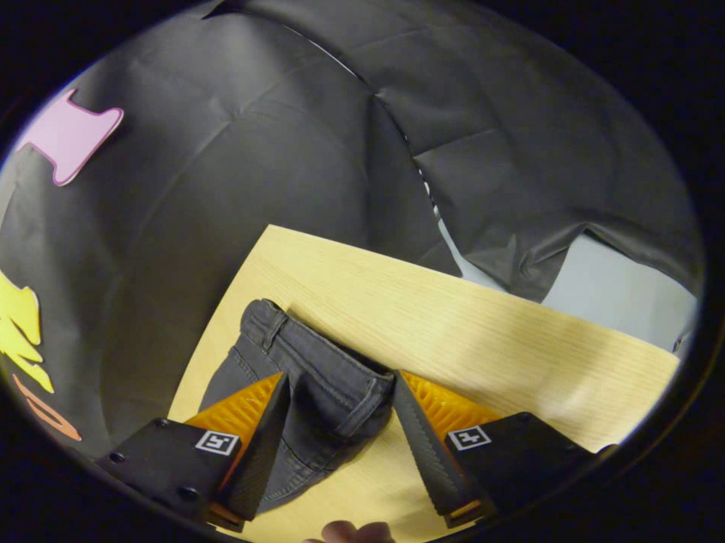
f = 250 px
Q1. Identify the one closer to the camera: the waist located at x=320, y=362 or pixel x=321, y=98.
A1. The waist located at x=320, y=362

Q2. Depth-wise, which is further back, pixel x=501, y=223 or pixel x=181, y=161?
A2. Pixel x=501, y=223

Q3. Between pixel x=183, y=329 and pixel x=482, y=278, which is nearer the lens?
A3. Pixel x=183, y=329

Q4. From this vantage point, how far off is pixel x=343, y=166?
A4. 43.6 cm

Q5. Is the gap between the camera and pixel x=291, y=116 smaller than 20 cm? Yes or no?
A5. No

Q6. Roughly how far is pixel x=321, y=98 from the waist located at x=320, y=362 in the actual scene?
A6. 50.7 cm

